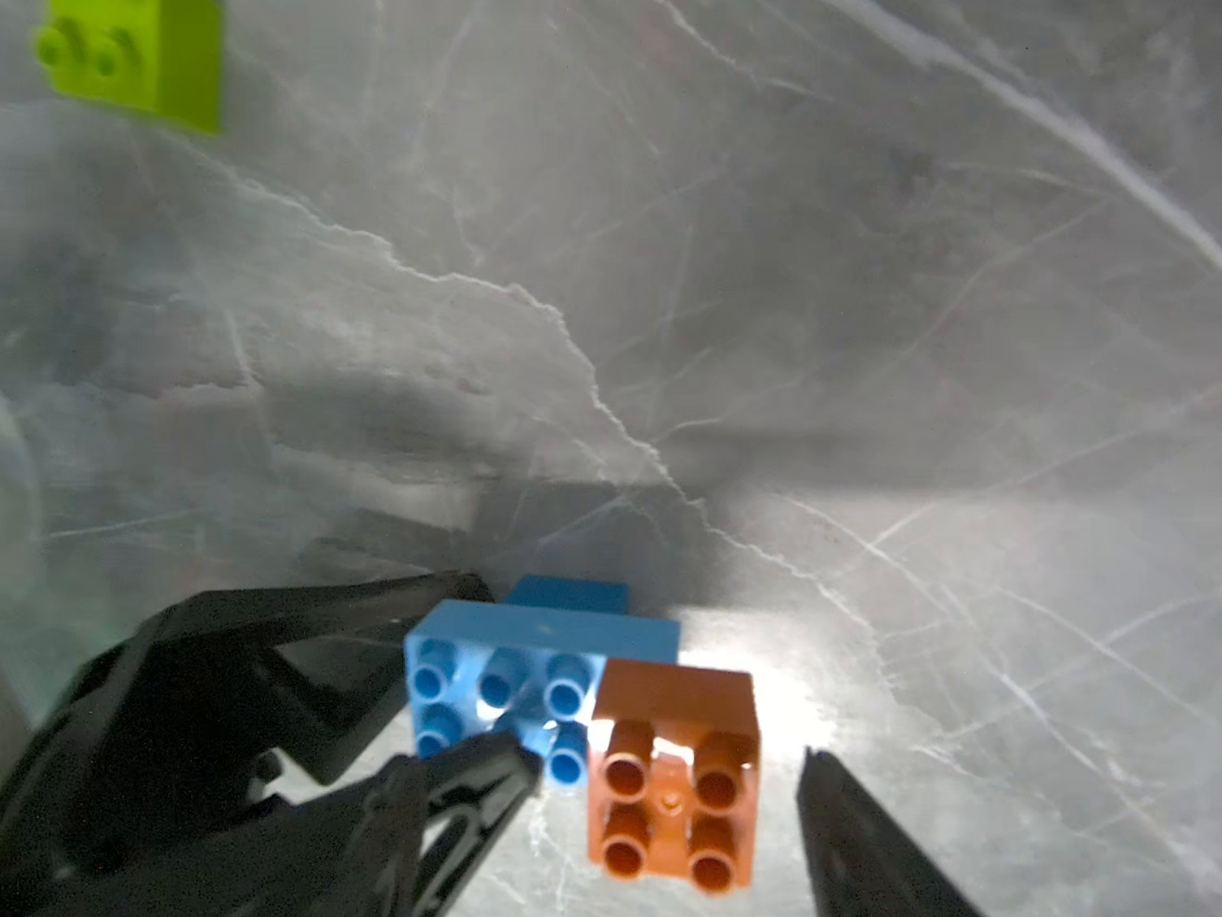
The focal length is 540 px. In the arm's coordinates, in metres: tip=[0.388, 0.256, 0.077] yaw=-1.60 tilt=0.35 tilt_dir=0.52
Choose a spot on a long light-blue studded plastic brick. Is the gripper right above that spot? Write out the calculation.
Long light-blue studded plastic brick: at (534, 639)
Spot straight below the gripper: (606, 758)
Error right in the image ≈ -0.020 m
Error up in the image ≈ 0.010 m
Image right, in the arm's axes = (cos(yaw), sin(yaw)) = (cos(-1.60), sin(-1.60)) = (-0.029, -1.000)
Image up, in the arm's axes = (-sin(yaw), cos(yaw)) = (1.000, -0.029)
Move = error right · image right + error up · image up = -0.020 · (-0.029, -1.000) + 0.010 · (1.000, -0.029) = (0.011, 0.020) m
Goal = tip + move = (0.388, 0.256) + (0.011, 0.020) = (0.399, 0.276) m
Length of the move = √(0.011² + 0.020²) = 0.023 m
Lined up (within 0.02 m)? 0.023 ≥ 0.02, so no
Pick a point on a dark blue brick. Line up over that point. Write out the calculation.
Dark blue brick: at (568, 593)
Spot straight below the gripper: (606, 758)
Error right in the image ≈ -0.020 m
Error up in the image ≈ 0.008 m
Image right, in the arm's axes = (cos(yaw), sin(yaw)) = (cos(-1.60), sin(-1.60)) = (-0.029, -1.000)
Image up, in the arm's axes = (-sin(yaw), cos(yaw)) = (1.000, -0.029)
Move = error right · image right + error up · image up = -0.020 · (-0.029, -1.000) + 0.008 · (1.000, -0.029) = (0.009, 0.020) m
Goal = tip + move = (0.388, 0.256) + (0.009, 0.020) = (0.397, 0.276) m
Length of the move = √(0.009² + 0.020²) = 0.022 m
Lined up to begin with (within 0.02 m)? 0.022 ≥ 0.02, so no
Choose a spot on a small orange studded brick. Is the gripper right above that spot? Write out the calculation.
Small orange studded brick: at (673, 775)
Spot straight below the gripper: (606, 758)
Error right in the image ≈ 0.012 m
Error up in the image ≈ -0.004 m
Image right, in the arm's axes = (cos(yaw), sin(yaw)) = (cos(-1.60), sin(-1.60)) = (-0.029, -1.000)
Image up, in the arm's axes = (-sin(yaw), cos(yaw)) = (1.000, -0.029)
Move = error right · image right + error up · image up = 0.012 · (-0.029, -1.000) + (-0.004) · (1.000, -0.029) = (-0.004, -0.012) m
Goal = tip + move = (0.388, 0.256) + (-0.004, -0.012) = (0.384, 0.244) m
Length of the move = √((-0.004)² + (-0.012)²) = 0.013 m
Lined up (within 0.02 m)? 0.013 < 0.02, so yes
